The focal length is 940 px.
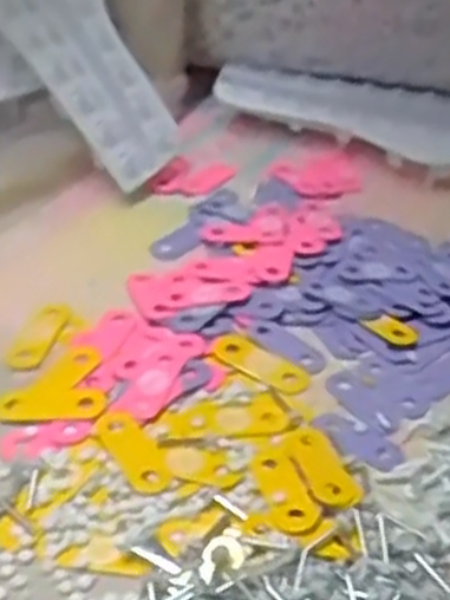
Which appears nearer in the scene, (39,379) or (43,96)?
(39,379)

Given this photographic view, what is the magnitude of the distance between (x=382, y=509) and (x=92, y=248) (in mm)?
301

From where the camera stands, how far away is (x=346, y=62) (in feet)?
2.68

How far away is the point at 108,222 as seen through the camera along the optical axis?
28.22 inches

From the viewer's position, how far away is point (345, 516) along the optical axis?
0.48 m

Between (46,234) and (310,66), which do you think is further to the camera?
(310,66)

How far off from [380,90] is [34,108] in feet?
0.95

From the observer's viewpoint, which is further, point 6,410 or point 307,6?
point 307,6

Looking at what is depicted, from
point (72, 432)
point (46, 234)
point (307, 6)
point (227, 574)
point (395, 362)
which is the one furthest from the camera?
point (307, 6)

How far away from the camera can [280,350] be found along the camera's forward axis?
601 millimetres

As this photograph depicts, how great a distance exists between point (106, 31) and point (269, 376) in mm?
321

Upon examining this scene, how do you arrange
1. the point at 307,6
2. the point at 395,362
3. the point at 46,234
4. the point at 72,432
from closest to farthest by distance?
the point at 72,432 < the point at 395,362 < the point at 46,234 < the point at 307,6

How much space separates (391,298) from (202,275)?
0.429ft

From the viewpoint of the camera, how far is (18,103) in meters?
0.75

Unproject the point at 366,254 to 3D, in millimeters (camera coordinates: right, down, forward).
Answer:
(102, -33, 676)

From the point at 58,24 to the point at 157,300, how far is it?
24.0cm

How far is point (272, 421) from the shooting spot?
549mm

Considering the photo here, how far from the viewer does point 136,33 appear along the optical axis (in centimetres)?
82.0

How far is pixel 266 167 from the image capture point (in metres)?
0.78

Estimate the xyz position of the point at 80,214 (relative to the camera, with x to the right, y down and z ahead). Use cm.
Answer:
(-10.6, -6.3, 71.8)

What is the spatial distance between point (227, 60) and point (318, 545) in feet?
1.67

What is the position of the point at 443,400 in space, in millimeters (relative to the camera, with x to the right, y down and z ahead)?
(135, 62, 572)

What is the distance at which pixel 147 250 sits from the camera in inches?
27.00
